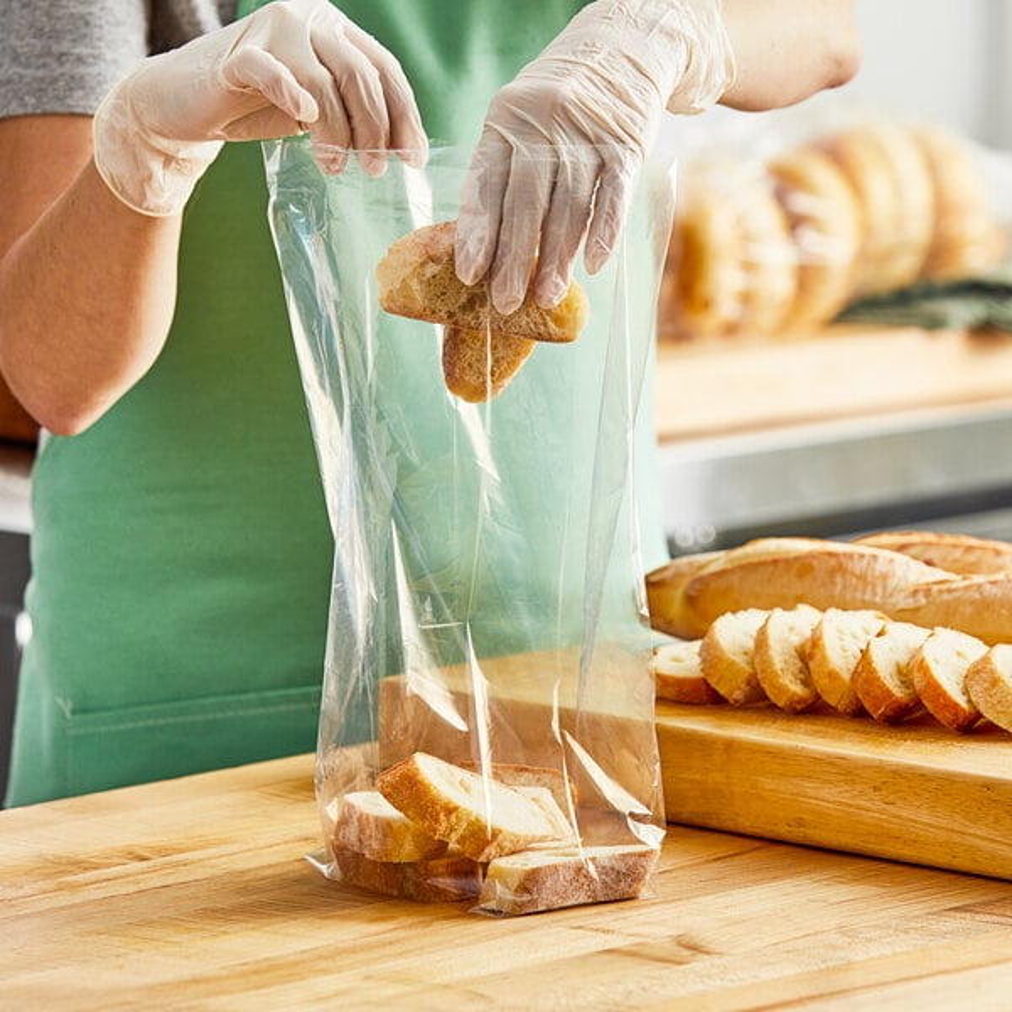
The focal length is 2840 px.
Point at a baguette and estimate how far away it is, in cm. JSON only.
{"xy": [795, 582], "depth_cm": 155.8}
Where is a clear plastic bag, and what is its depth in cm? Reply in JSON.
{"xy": [474, 564], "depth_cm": 127.0}
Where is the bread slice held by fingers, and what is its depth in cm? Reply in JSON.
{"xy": [459, 302], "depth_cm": 123.6}
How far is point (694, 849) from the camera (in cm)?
134.9
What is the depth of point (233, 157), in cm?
161.8
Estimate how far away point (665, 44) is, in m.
1.427
